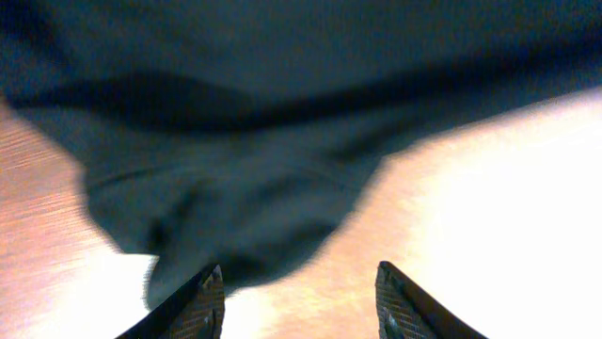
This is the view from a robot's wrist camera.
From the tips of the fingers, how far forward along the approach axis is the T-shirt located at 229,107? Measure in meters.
0.102 meters along the approach axis.
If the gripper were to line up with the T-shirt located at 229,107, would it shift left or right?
I'm going with left.
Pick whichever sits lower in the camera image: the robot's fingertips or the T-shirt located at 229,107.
The robot's fingertips are lower in the camera image.
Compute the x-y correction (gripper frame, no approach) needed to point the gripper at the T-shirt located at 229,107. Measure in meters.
Move the gripper 0.041 meters to the left and 0.027 meters up.
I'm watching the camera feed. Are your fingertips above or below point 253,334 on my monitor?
In the 2D image, the fingertips are above point 253,334.
